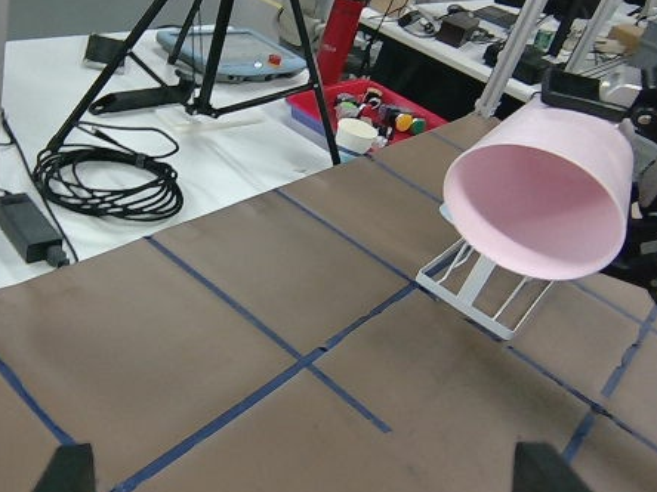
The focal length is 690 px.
What forward advance puts the fingertips level with the paper cup at [537, 195] (centimetres)? Answer in JSON.
=> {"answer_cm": 24.4}
Which direction and how far sideways to align the fingertips with the paper cup at [537, 195] (centimetres)? Answer in JSON. Count left as positive.
=> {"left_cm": -14.8}
Where does the paper cup at [537, 195] lie vertically with respect to the gripper's line of approach, according to the wrist camera (centimetres)? Answer in JSON. Count down as positive.
=> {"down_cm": -3.9}
